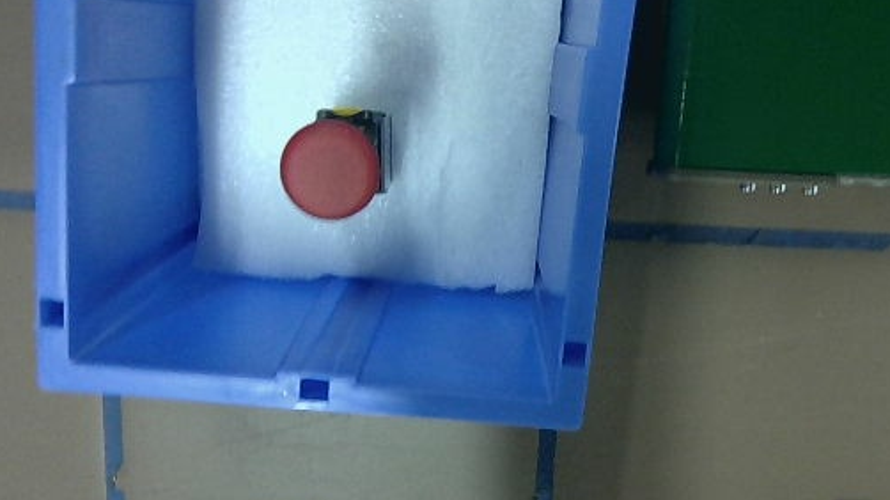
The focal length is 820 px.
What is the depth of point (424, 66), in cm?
38.2
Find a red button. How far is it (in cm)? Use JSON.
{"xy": [332, 167], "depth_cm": 31.4}
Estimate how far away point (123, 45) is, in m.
0.312
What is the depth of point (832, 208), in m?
0.441
